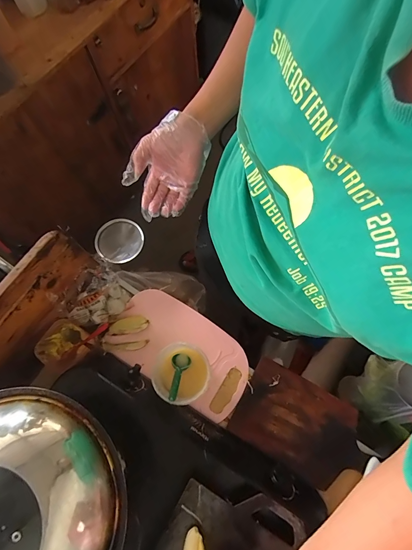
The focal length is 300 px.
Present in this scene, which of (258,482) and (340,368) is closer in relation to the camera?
(258,482)

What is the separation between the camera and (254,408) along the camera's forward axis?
2.097 feet

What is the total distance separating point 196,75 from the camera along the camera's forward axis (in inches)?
56.26

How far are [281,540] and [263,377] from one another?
270 mm

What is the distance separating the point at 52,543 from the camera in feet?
1.36

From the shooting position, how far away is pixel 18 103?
0.85m

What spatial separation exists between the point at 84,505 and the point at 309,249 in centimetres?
49.0

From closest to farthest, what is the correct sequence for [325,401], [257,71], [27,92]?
[257,71] → [325,401] → [27,92]

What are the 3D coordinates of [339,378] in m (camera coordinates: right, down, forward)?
(0.503, 0.388, 1.121)

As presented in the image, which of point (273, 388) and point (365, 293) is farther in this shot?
point (273, 388)

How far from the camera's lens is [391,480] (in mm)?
330

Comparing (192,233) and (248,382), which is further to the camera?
(192,233)

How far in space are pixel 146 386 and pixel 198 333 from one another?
160 mm

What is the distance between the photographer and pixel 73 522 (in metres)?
0.43

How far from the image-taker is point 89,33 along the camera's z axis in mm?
905

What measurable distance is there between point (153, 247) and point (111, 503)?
107.6 cm

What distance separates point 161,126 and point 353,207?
1.173ft

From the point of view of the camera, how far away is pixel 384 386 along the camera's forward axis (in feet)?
2.45

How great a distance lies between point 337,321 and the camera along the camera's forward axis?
302 millimetres

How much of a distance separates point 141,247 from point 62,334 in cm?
27.4

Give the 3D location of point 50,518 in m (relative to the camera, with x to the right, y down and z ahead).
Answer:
(-0.225, 0.352, 0.431)

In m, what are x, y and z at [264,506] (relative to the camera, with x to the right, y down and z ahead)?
(0.094, 0.370, 0.477)

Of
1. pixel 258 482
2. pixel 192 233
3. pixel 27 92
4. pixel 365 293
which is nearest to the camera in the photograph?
pixel 365 293
